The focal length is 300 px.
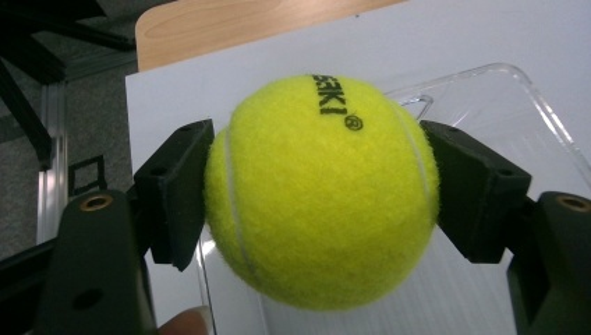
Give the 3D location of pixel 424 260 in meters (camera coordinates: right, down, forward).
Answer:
(0.077, 0.055, 0.181)

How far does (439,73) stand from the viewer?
0.744 feet

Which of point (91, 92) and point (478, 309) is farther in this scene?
point (91, 92)

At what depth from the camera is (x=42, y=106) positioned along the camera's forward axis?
111.7cm

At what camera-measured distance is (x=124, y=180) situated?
989 millimetres

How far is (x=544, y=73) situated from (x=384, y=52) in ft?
0.380

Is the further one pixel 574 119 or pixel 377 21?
pixel 377 21

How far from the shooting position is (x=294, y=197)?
0.063m

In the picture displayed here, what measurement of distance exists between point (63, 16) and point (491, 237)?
1355 mm

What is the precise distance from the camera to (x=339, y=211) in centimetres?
6.3

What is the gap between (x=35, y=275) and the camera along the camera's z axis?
0.213ft

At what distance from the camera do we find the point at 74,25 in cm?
102.2

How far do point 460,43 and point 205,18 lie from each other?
9.32 inches

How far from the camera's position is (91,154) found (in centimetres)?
103.5

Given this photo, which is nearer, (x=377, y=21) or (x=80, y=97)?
(x=377, y=21)

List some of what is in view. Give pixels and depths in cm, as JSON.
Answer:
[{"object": "yellow tennis ball", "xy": [321, 189], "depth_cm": 6.3}]

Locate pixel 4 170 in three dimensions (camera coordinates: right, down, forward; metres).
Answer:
(-1.003, 0.011, 1.037)

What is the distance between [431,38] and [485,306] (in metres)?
0.194
